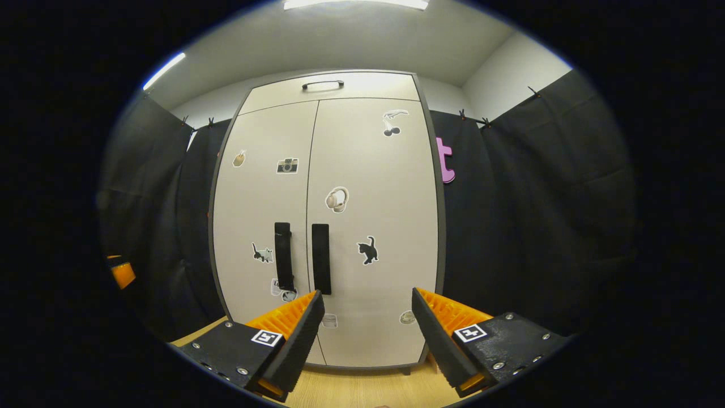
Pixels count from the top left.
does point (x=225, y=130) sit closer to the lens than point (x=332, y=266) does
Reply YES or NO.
NO
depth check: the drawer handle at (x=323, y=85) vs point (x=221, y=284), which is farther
For the drawer handle at (x=323, y=85) versus point (x=221, y=284), the deeper object is the drawer handle at (x=323, y=85).
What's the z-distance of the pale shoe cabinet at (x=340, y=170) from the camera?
The camera is separated from the pale shoe cabinet at (x=340, y=170) by 35.1 cm.
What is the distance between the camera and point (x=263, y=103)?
From the lens, point (x=263, y=103) is about 38.0 cm away.
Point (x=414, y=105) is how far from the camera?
The depth at point (x=414, y=105) is 37.8 cm.
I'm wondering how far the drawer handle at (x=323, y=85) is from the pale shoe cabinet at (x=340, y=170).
Straight-line distance, the pale shoe cabinet at (x=340, y=170) to the drawer handle at (x=323, y=85): 32.0 cm.
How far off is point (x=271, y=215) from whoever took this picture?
Seen from the camera, point (x=271, y=215) lies at a depth of 33.7 cm.
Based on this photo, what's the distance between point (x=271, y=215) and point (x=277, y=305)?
Measured point to point, point (x=271, y=215) and point (x=277, y=305) are 22.8 cm apart.
